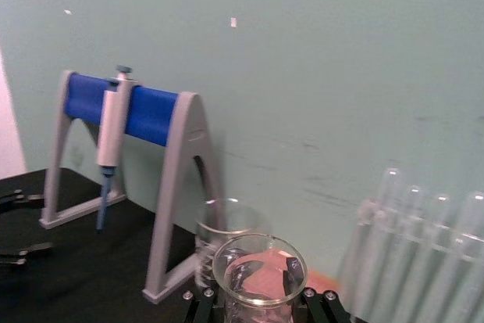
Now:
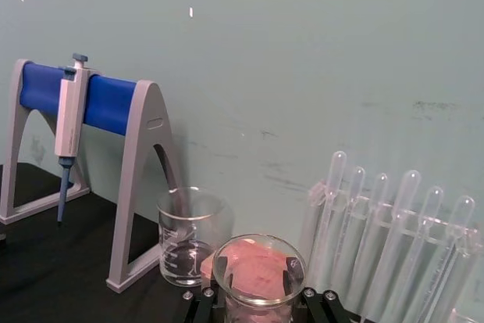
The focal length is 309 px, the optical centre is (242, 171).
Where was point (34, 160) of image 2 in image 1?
[73, 166]
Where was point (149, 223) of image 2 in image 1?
[186, 233]
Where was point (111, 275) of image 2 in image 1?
[148, 285]
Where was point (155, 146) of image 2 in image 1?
[195, 157]
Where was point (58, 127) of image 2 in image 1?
[101, 137]
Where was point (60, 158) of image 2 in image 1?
[102, 167]
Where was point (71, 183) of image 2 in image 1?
[109, 190]
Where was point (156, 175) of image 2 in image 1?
[192, 185]
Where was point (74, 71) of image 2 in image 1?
[118, 82]
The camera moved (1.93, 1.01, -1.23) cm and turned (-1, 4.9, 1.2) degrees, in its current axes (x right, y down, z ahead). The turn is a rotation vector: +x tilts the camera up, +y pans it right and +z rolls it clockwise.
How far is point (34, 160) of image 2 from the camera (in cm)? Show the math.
Match in image 1: (73, 166)
Lens distortion: small
Without the rotation = (73, 166) rotated by (1, -4.9, -1.2) degrees = (37, 164)
Shift in y = 164 - 160 = 4 px, too small to triangulate
Estimated depth ≈ 76.6 cm
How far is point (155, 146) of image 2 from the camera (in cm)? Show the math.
Match in image 1: (195, 157)
Lens distortion: small
Without the rotation = (195, 157) rotated by (1, -4.9, -1.2) degrees = (167, 153)
Shift in x = 167 - 155 = 12 px
Pixels from centre = 167 - 242 = -75 px
Depth = (focal length · move right - pixels from centre · move ahead) / shift = (309 · 1.93 - (-75) · (-1.23)) / 12 = (596.37 - 92.25) / 12 = 504.12 / 12 = 42.0 cm
